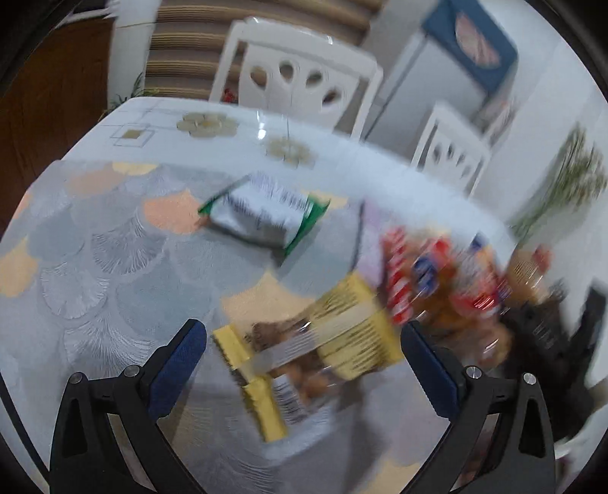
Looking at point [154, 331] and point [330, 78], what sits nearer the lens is point [154, 331].
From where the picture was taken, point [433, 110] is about 44.8 cm away.
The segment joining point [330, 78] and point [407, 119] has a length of 63.6 cm.
